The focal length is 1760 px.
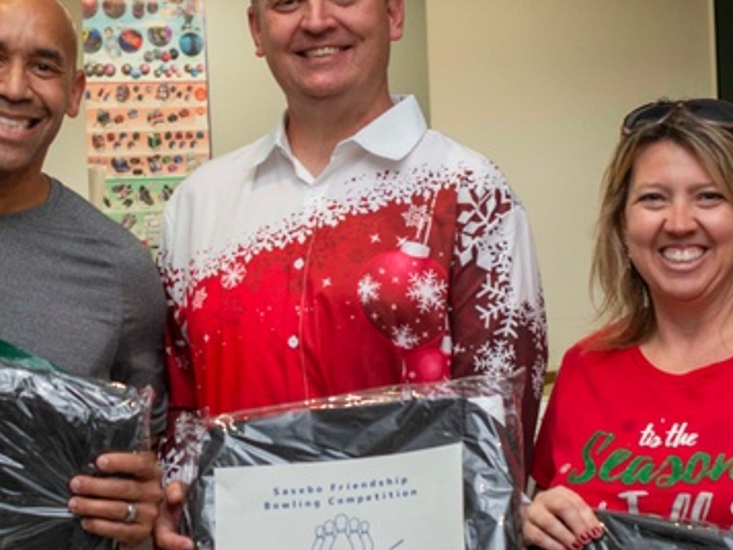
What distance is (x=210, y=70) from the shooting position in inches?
255

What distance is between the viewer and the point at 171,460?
2.11m

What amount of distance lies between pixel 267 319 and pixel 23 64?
417mm

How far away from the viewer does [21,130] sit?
6.77ft

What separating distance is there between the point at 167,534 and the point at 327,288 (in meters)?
0.35

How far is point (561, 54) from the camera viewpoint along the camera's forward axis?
7110 mm

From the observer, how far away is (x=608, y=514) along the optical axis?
1.89 m

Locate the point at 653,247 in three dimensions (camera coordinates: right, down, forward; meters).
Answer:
(0.33, -0.03, 2.01)

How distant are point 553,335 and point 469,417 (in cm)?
499

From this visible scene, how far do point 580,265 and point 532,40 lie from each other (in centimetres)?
92

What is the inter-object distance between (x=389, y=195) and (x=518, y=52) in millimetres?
4999

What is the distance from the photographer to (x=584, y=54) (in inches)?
282

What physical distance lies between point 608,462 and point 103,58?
459 centimetres

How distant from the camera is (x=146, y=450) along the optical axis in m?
1.96

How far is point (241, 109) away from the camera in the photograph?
21.5 feet

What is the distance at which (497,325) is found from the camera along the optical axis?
2.08 m

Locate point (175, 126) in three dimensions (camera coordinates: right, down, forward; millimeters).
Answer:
(-700, -545, 6439)

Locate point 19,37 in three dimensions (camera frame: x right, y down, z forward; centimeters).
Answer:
(-41, -28, 208)
